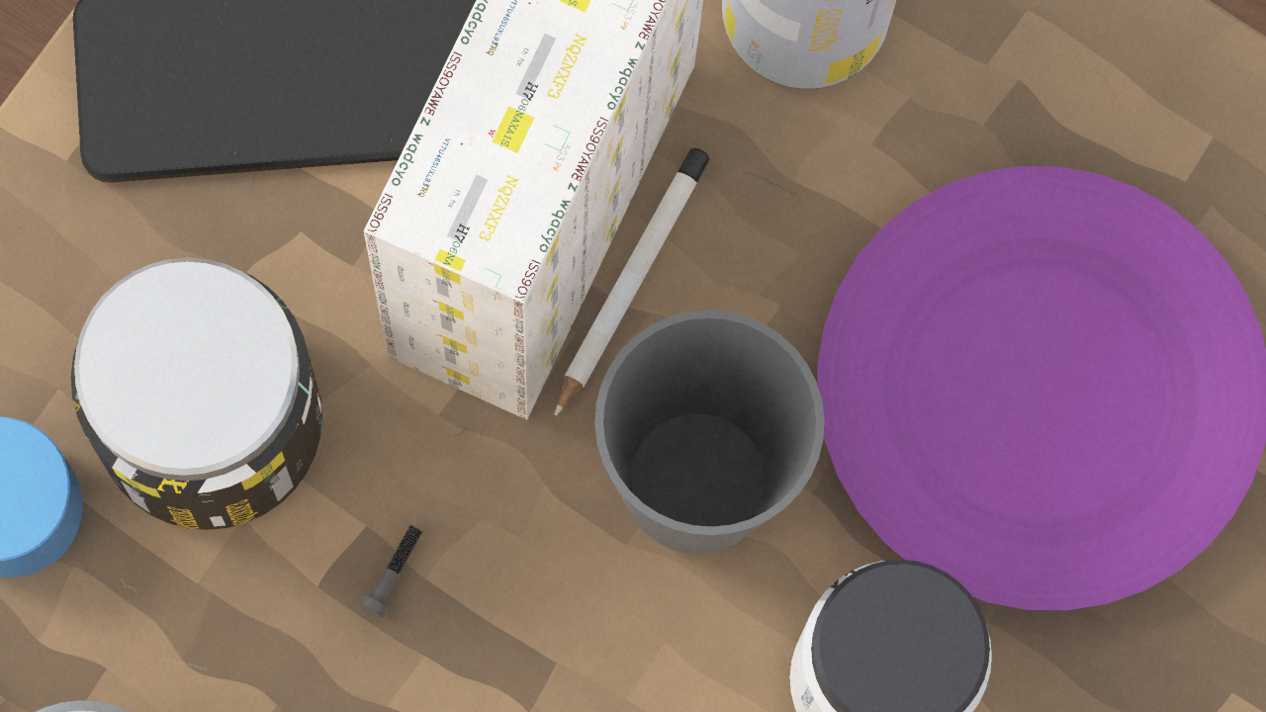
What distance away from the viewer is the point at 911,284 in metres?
1.451

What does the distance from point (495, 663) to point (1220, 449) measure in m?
0.287

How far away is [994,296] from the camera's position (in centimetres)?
145.8

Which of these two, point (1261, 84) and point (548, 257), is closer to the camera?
point (548, 257)

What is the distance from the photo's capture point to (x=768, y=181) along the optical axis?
1470 mm

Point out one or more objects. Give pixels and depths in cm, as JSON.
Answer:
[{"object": "bolt", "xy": [391, 575], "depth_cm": 142.4}, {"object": "jar", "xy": [197, 393], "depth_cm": 134.3}]

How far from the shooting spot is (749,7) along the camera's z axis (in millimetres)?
1412

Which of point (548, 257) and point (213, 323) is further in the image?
point (213, 323)

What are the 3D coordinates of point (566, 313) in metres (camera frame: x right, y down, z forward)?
(-0.025, -0.016, 1.412)

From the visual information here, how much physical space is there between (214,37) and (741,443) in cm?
25.9

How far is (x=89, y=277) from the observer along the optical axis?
145.5 centimetres

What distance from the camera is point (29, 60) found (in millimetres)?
2111

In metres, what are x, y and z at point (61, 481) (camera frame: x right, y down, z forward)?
(-0.211, 0.046, 1.397)

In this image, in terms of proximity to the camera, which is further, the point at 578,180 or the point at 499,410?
the point at 499,410

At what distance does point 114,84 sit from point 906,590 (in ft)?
1.225

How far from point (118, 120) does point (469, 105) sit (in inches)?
9.43

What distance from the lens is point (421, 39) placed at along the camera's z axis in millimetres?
1470

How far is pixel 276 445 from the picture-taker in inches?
53.43
